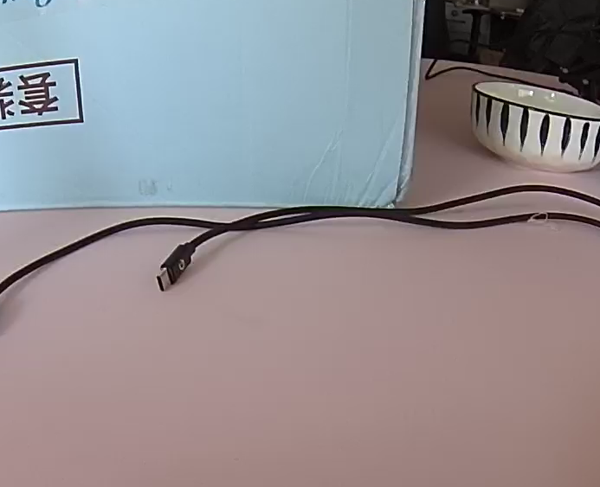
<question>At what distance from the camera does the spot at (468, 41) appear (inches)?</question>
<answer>124.2 in.</answer>
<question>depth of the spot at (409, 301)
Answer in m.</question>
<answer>0.261 m.</answer>
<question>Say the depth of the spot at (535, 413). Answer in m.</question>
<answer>0.197 m.</answer>
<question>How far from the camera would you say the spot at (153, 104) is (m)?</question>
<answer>0.326 m.</answer>
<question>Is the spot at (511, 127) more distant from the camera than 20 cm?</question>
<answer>Yes.</answer>
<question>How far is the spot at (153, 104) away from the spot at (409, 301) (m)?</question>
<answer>0.166 m.</answer>
